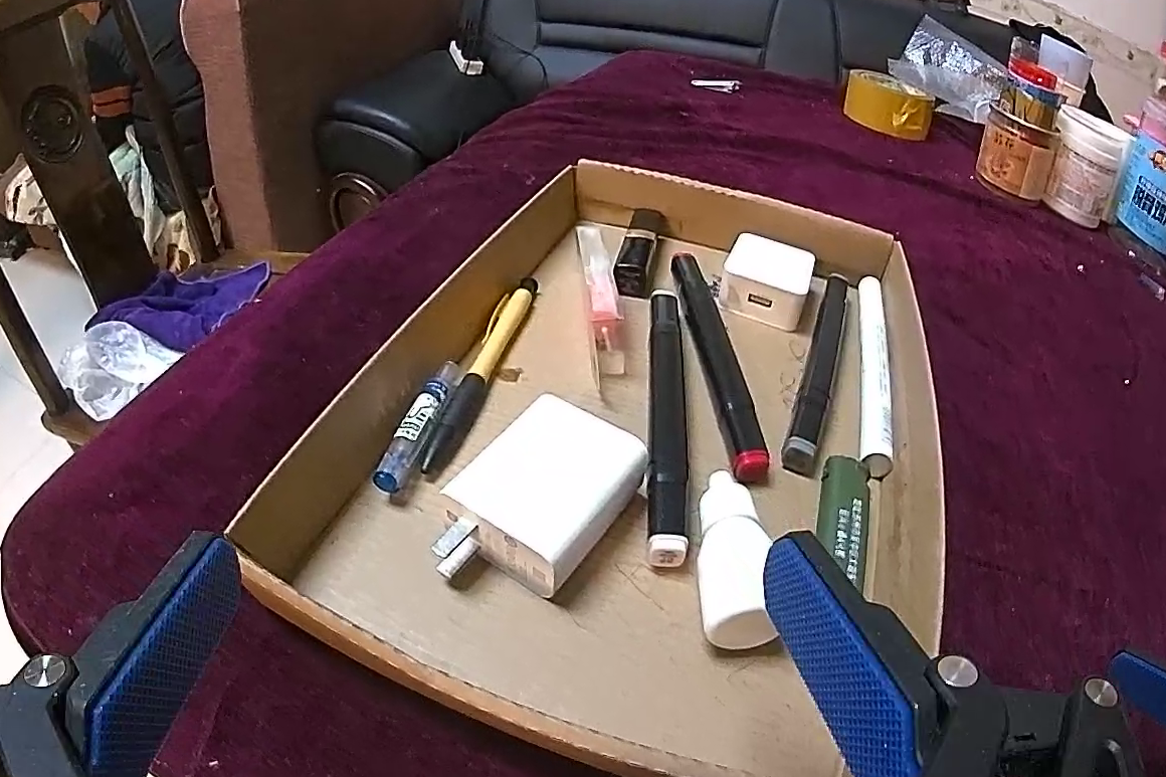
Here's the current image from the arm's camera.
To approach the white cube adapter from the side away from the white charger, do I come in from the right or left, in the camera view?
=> right
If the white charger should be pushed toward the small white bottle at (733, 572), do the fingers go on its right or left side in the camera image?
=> left
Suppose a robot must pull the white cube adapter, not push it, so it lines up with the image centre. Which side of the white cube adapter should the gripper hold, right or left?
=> left
